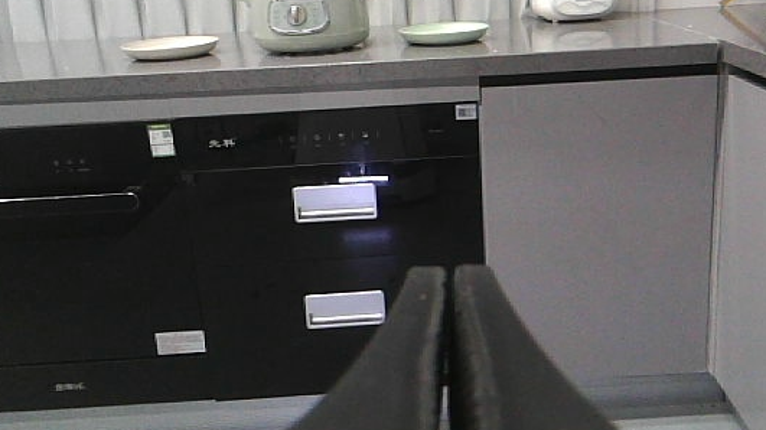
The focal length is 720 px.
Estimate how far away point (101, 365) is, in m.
1.50
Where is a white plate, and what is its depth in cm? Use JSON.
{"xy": [173, 46], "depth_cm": 148.0}
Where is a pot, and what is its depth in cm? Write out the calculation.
Position in the image: (293, 19)
Edge pixels: (250, 22), (366, 15)
Apparent size = √((366 − 250)² + (22 − 15)²) = 116 px
Real size ≈ 23.5 cm
Depth = focal length × real size / apparent size = 720 × 23.5 / 116 = 145.9 cm
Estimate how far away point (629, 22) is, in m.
1.71
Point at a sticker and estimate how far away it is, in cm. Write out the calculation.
Position in the image: (170, 342)
Edge pixels: (156, 342), (205, 342)
Apparent size = 205 − 156 = 49 px
Real size ≈ 9.9 cm
Depth = focal length × real size / apparent size = 720 × 9.9 / 49 = 145.5 cm
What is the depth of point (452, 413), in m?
0.11
